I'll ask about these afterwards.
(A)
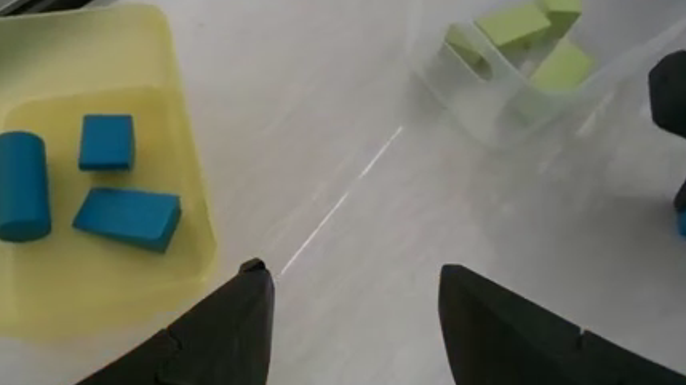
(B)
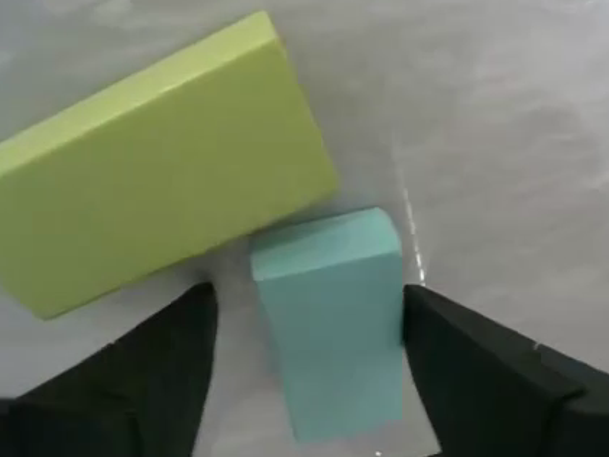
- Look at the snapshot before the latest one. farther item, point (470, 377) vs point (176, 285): Point (176, 285)
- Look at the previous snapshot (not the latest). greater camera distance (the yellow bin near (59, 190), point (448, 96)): Point (448, 96)
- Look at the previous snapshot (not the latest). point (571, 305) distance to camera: 0.351 m
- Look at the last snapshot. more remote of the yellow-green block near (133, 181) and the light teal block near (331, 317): The light teal block
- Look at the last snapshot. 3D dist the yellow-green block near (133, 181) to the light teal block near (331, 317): 0.046 m
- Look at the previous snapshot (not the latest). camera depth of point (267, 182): 0.350 m
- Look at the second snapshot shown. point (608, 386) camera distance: 0.065 m
